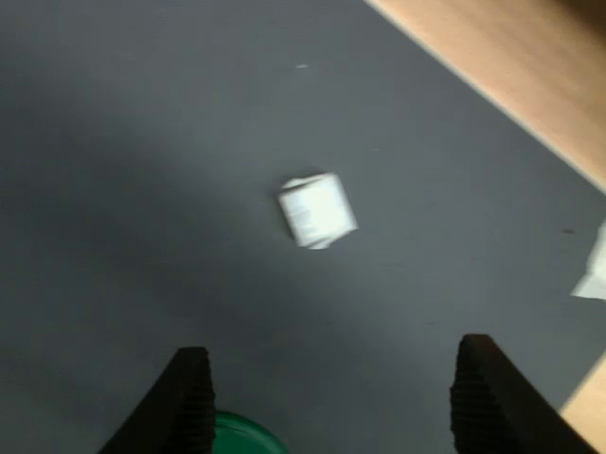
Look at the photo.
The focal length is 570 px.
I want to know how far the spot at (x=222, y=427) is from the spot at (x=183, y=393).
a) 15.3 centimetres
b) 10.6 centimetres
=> a) 15.3 centimetres
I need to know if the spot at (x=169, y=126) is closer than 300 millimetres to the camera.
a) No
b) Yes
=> b) Yes
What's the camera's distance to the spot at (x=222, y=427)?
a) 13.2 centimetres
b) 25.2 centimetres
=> b) 25.2 centimetres
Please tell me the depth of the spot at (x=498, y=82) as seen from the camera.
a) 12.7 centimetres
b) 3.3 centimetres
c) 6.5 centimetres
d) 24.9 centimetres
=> d) 24.9 centimetres
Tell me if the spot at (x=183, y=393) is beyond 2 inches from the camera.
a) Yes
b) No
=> a) Yes
